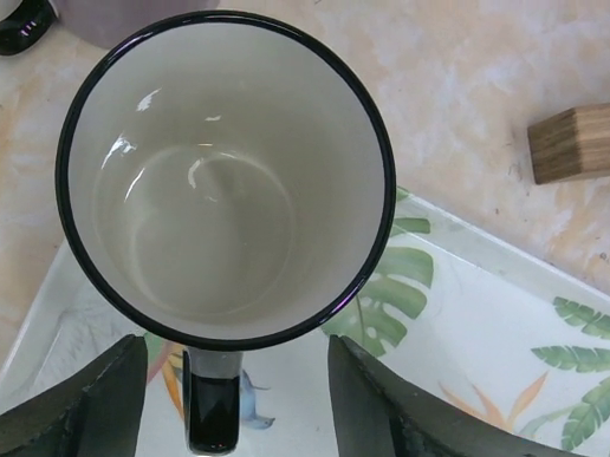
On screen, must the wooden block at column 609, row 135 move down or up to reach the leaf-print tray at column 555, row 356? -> Down.
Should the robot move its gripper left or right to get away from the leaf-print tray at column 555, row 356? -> Left.
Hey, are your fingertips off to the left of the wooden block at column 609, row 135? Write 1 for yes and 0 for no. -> 1
